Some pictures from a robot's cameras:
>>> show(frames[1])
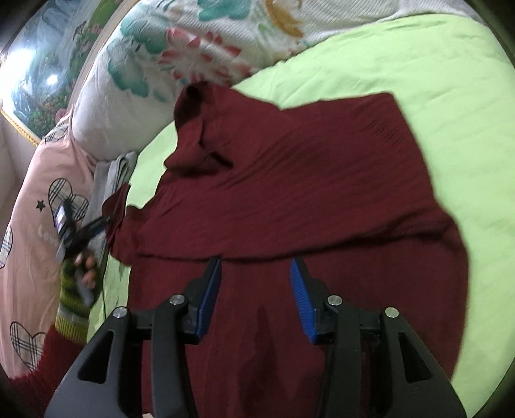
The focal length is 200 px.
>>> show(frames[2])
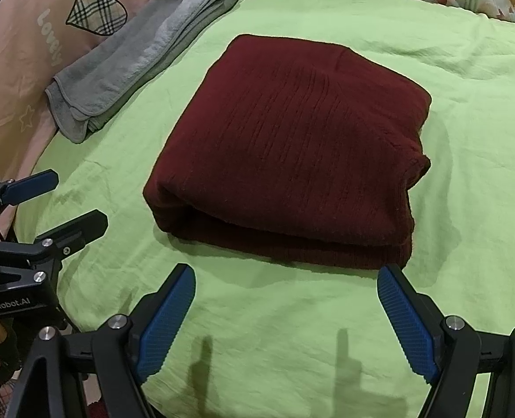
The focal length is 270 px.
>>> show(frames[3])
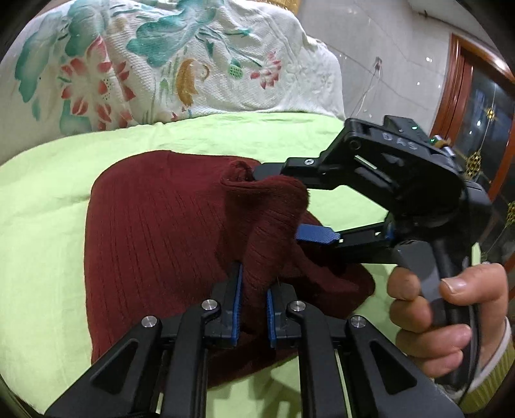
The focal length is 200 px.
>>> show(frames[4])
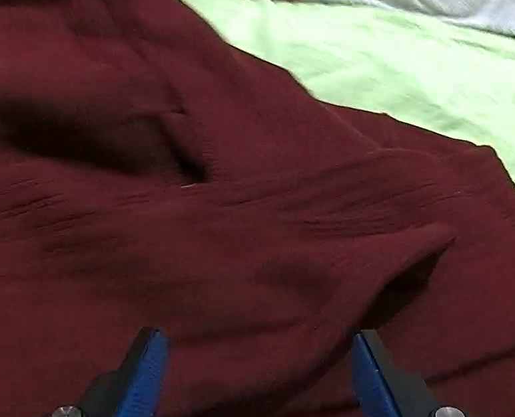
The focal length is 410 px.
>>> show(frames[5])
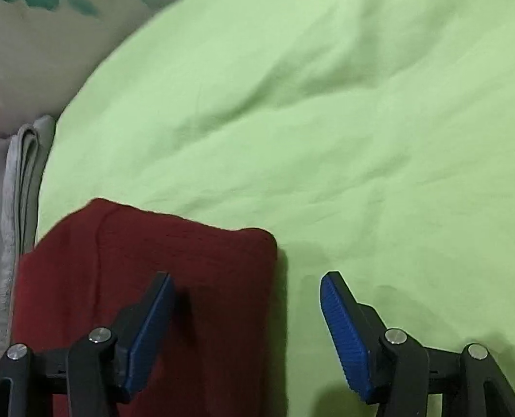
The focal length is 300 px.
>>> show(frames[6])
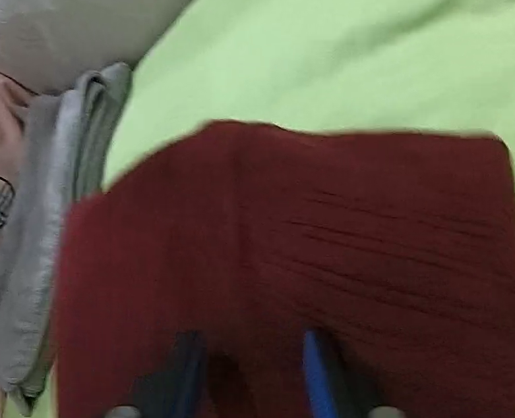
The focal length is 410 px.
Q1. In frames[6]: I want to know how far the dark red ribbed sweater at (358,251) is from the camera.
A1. approx. 5.1 in

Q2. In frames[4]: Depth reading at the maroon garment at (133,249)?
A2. approx. 6.6 in

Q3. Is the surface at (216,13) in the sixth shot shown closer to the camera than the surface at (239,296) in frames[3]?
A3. no

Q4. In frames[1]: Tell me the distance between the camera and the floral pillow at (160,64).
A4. approx. 13.8 in

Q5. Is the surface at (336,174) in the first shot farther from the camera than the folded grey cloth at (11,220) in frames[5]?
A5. no

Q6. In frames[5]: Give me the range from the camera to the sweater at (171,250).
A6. approx. 5.9 in

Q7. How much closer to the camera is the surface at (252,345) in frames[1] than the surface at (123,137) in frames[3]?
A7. 6.5 in

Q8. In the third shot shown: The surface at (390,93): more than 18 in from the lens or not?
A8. yes

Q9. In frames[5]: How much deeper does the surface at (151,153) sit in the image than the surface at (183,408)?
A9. approx. 5.4 in

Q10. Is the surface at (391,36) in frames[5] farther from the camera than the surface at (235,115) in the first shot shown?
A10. no

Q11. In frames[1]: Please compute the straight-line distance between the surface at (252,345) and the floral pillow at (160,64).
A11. approx. 22.7 in

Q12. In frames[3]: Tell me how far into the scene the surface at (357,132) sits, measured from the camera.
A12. approx. 3.1 in

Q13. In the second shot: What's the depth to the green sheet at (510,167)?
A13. approx. 7.0 in

